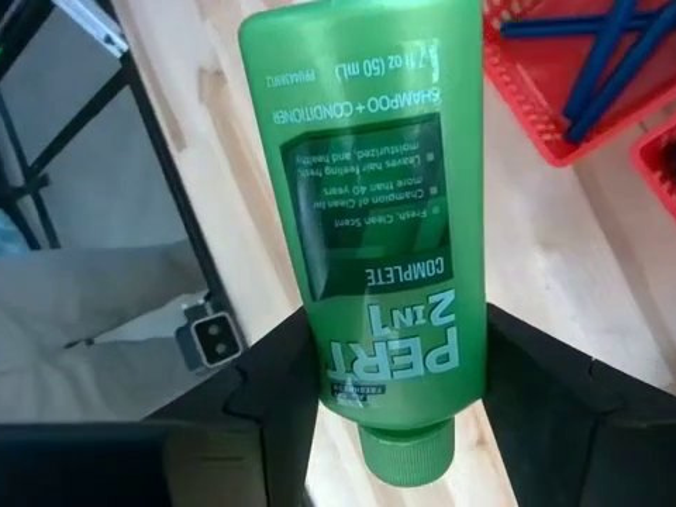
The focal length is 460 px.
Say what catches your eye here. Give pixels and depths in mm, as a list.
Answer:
- green tube (372, 211): 75 mm

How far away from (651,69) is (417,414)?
0.27 meters

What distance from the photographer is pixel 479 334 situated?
0.09 m

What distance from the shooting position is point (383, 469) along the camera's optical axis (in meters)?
0.10

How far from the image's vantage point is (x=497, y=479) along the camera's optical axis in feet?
1.10

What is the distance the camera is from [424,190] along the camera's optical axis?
0.07 meters

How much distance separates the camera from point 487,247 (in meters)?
0.32

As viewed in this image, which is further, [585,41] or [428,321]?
[585,41]

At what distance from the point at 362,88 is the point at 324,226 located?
0.02 m

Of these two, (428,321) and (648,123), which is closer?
(428,321)

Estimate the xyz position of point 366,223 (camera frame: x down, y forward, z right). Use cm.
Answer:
(-0.5, 7.6, 0.5)

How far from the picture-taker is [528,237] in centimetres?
30.3

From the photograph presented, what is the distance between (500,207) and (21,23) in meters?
0.59

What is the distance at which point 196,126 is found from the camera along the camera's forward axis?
0.44 metres

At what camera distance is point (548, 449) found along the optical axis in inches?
3.01

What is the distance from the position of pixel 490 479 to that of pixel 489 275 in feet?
0.51

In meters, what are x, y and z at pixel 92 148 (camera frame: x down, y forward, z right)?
(-0.394, 1.762, -0.921)

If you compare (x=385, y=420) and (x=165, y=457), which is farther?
(x=385, y=420)
